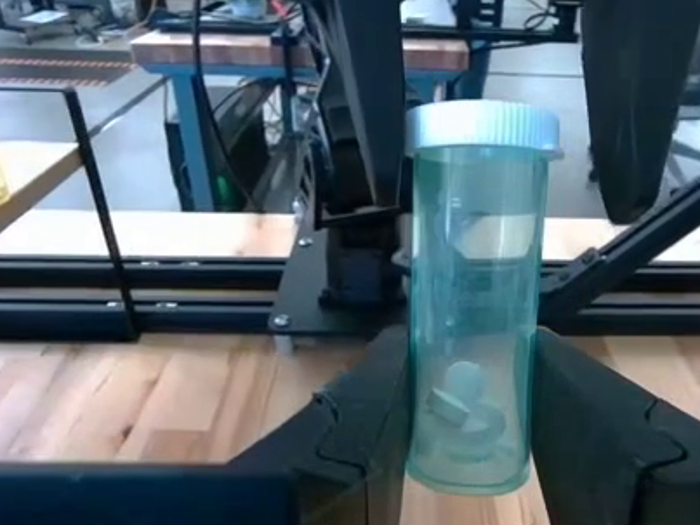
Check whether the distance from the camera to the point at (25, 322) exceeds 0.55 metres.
No
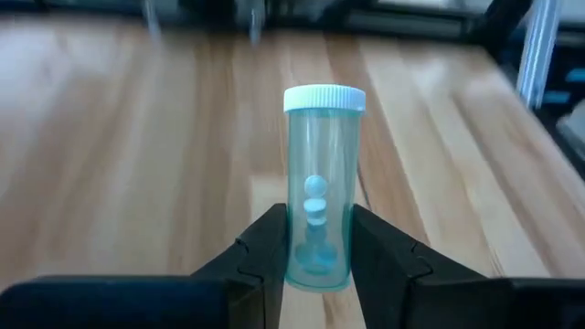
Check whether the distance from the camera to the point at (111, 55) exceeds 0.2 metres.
Yes
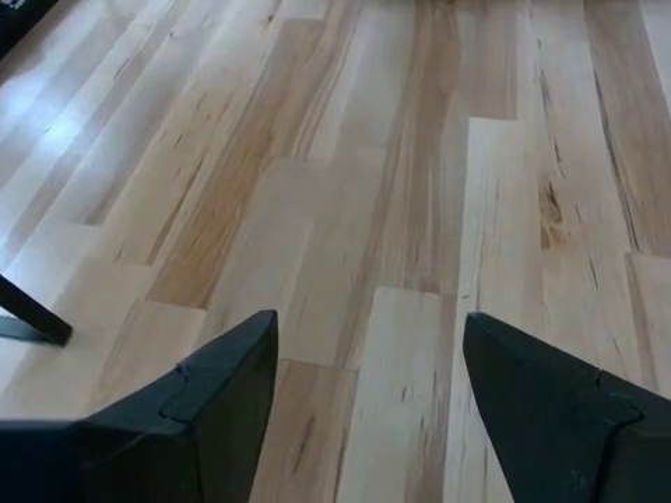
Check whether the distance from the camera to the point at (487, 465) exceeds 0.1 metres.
Yes
